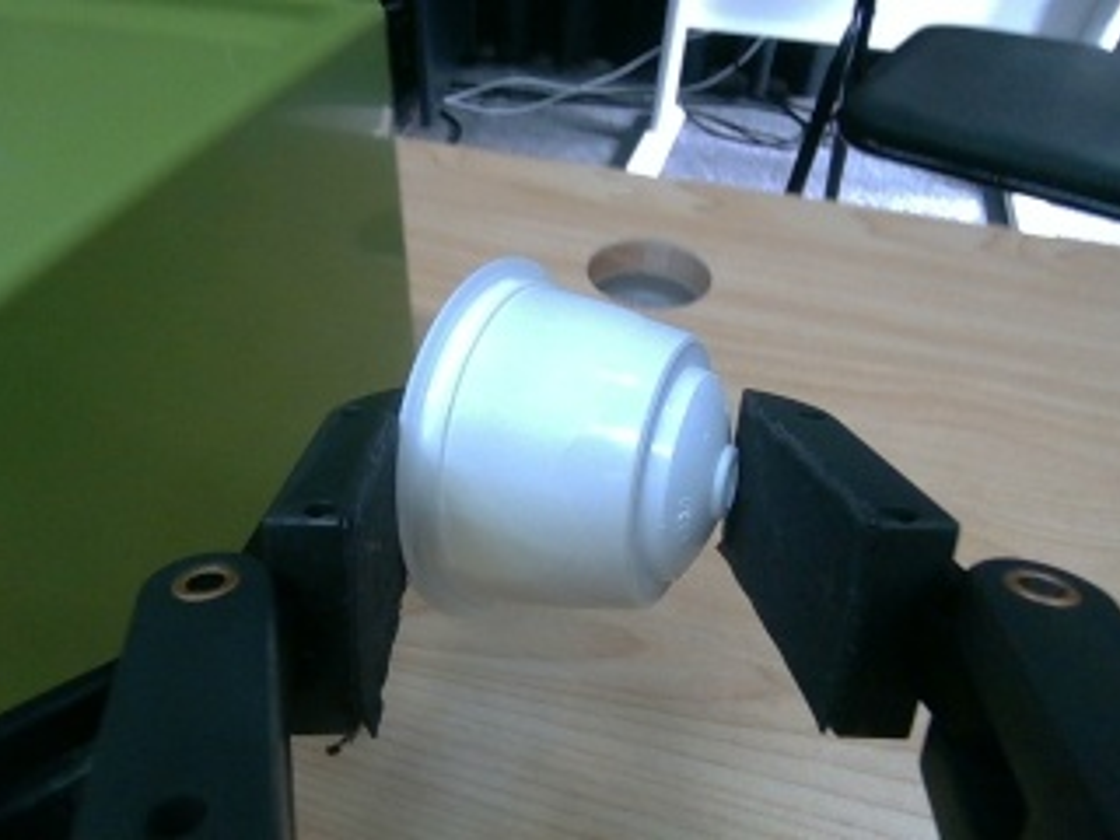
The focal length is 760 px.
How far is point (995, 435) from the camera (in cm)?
24.9
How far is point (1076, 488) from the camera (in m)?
0.233
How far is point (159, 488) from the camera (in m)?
0.117
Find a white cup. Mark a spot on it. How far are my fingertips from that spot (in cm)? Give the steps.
Where the fingertips would meet: at (556, 463), depth ~ 11.2 cm
White cup: at (565, 453), depth ~ 8.9 cm
Ahead = object depth - fingertip depth = 8.9 - 11.2 = -2.3 cm
Right of the fingertips ~ -0.1 cm
Down from the fingertips ~ -0.3 cm
Straight-line distance = sqrt(ahead**2 + right**2 + down**2) = sqrt((-2.3)**2 + (-0.1)**2 + (-0.3)**2) = 2.3 cm
